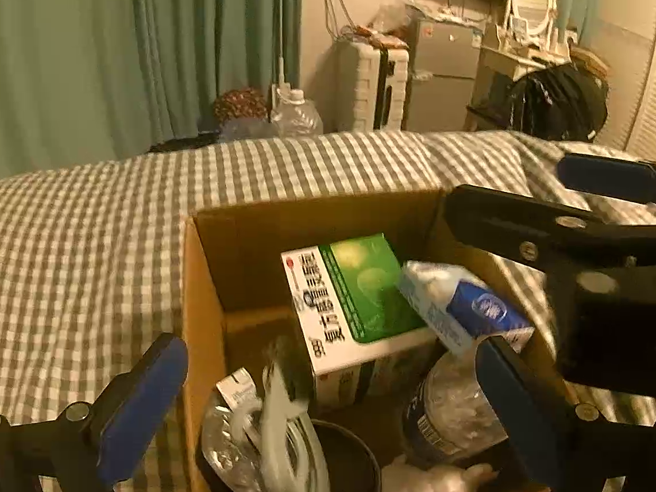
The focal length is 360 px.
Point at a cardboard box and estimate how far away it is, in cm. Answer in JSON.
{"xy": [365, 340], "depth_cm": 19.5}
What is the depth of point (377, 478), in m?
0.175
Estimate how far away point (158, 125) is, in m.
1.880
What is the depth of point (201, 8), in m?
1.597
